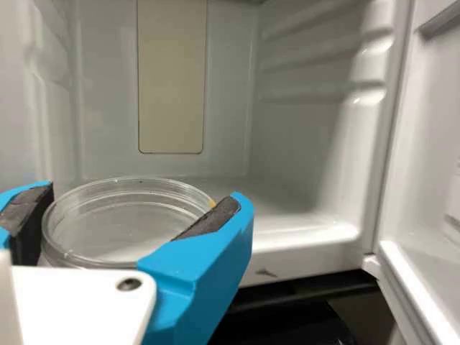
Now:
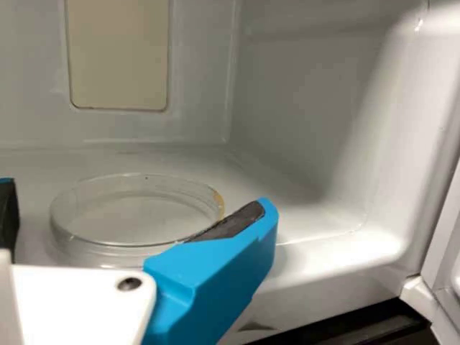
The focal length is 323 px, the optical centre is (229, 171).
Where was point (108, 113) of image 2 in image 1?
[162, 155]
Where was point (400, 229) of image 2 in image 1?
[356, 220]
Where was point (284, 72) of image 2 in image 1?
[285, 124]
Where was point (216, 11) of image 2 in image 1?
[237, 84]
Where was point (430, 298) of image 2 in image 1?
[378, 265]
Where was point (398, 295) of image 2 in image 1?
[360, 267]
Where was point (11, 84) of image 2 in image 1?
[100, 137]
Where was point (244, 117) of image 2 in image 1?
[259, 156]
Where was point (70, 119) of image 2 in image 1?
[136, 160]
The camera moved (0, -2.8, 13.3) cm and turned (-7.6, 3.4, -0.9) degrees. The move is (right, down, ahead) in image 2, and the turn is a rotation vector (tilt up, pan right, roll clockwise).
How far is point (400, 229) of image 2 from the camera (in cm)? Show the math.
In image 1: (356, 220)
Lens distortion: small
With the camera's turn undone = (356, 220) rotated by (7.6, -3.4, 0.9) degrees = (333, 178)
Parallax in x = 333 - 400 = -67 px
Pixels from centre = 333 - 229 = 104 px
Depth = (focal length * move right - pixels from centre * move ahead) / parallax = (323 * 0 - 104 * 13.3) / (-67) = (0 - 1383.2) / (-67) = -1383.2 / (-67) = 20.6 cm
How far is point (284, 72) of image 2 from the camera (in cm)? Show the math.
In image 1: (285, 124)
Lens distortion: small
With the camera's turn undone = (285, 124) rotated by (7.6, -3.4, 0.9) degrees = (268, 80)
Parallax in x = 268 - 284 = -16 px
Pixels from centre = 268 - 229 = 39 px
Depth = (focal length * move right - pixels from centre * move ahead) / parallax = (323 * 0 - 39 * 13.3) / (-16) = (0 - 518.7) / (-16) = -518.7 / (-16) = 32.4 cm
